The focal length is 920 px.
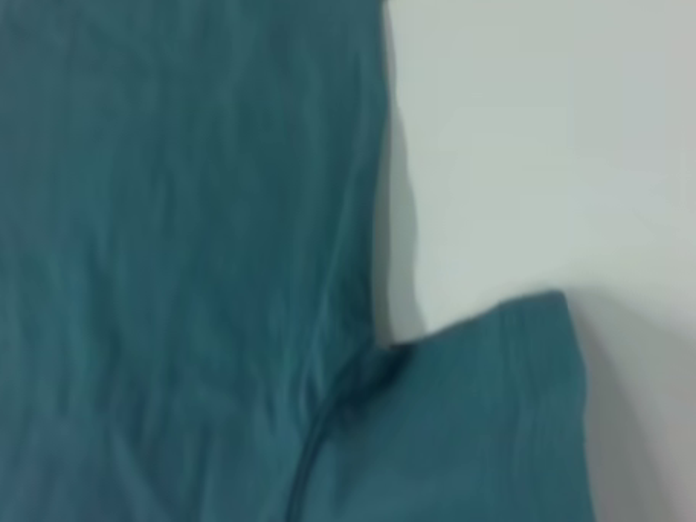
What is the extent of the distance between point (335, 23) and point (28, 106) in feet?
0.557

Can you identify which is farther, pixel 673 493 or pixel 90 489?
pixel 90 489

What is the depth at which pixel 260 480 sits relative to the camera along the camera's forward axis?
12.66 inches

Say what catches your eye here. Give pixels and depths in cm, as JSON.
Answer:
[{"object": "sleeve hem", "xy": [554, 458], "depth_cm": 27.9}]

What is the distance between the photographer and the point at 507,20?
345 mm

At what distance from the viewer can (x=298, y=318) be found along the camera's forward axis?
0.339 m

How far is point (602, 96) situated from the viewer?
31.5cm

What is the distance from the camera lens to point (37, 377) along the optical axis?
387 millimetres

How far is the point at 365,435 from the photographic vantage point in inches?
12.21

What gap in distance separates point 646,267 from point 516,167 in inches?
2.36

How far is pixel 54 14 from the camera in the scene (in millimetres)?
476

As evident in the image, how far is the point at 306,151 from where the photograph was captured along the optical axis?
1.202 feet

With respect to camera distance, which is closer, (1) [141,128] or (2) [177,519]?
(2) [177,519]

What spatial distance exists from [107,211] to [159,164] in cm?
3.1

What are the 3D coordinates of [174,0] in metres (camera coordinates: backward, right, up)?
(-0.436, -0.081, 0.123)

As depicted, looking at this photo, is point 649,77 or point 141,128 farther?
point 141,128

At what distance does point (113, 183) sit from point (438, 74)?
0.508ft

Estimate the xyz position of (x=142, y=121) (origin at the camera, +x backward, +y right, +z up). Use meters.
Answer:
(-0.418, -0.092, 0.063)
